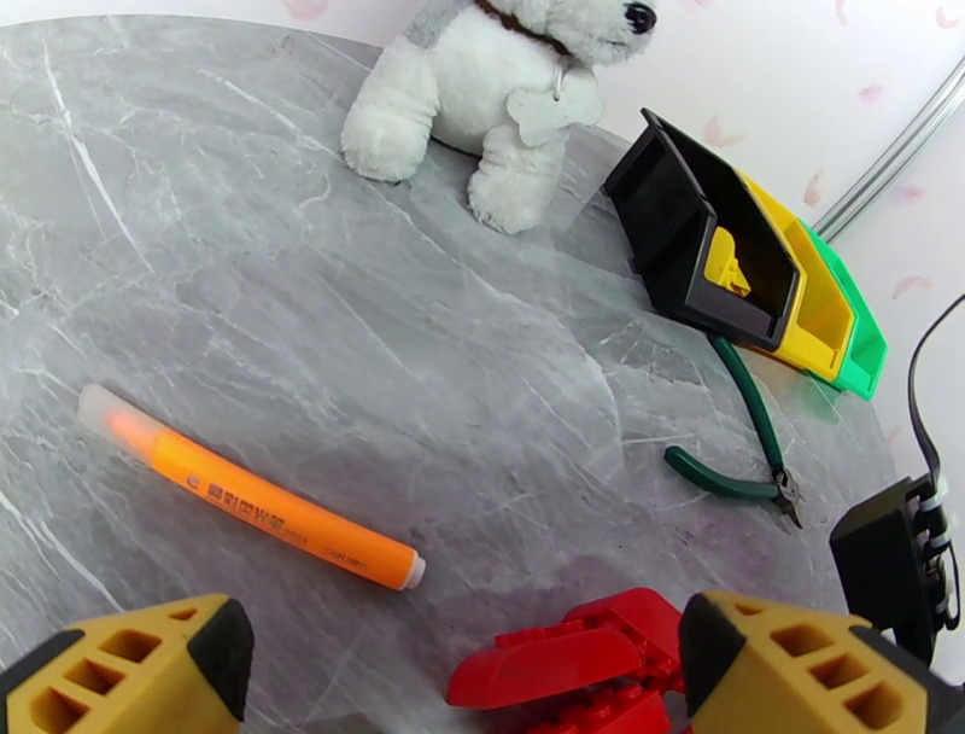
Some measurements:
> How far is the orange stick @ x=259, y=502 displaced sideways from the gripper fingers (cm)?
For the orange stick @ x=259, y=502: 6.8 centimeters to the left.
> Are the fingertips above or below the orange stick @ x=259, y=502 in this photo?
The fingertips appear below the orange stick @ x=259, y=502 in the photo.
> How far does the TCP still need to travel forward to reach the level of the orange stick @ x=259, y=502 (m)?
Around 0.055 meters forward.
